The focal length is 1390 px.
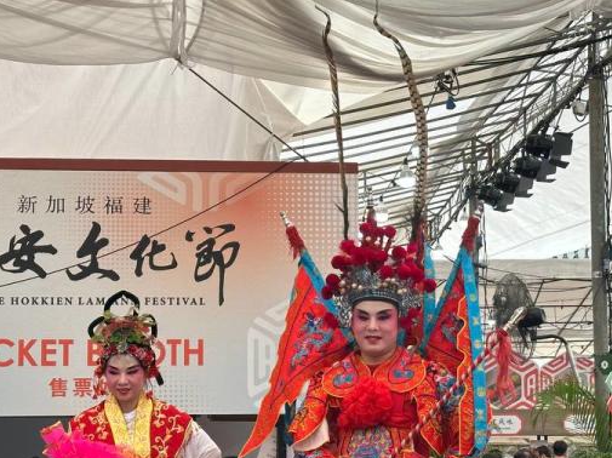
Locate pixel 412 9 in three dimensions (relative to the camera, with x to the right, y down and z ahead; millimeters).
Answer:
(431, -885, 5628)

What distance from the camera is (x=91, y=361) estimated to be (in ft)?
26.8

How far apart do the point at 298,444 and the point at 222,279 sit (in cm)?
305

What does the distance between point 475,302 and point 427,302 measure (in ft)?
0.76

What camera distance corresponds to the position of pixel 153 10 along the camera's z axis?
6.53 meters

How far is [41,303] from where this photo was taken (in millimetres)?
8199

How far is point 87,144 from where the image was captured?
9.12m

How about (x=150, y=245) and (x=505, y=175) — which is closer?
(x=150, y=245)

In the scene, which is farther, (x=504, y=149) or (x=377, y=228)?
(x=504, y=149)

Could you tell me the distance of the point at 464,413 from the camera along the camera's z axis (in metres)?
5.28

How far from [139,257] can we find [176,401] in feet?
2.90

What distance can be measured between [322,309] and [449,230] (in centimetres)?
1755

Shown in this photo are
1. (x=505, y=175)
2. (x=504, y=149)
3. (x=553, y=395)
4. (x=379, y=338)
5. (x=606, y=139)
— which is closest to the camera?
(x=379, y=338)

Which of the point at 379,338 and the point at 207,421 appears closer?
the point at 379,338

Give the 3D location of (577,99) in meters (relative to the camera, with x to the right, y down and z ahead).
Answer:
(2.65, -1.26, 13.54)

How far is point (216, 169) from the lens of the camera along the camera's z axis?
839 cm

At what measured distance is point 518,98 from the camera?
1334 cm

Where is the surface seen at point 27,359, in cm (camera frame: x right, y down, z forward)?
(-162, 76, 813)

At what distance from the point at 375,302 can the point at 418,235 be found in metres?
0.48

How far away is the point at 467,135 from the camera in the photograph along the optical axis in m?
15.1

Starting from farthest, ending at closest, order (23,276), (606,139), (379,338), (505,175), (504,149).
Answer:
(504,149) → (505,175) → (606,139) → (23,276) → (379,338)

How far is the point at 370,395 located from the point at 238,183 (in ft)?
10.9

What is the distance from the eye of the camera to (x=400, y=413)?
5.27 metres
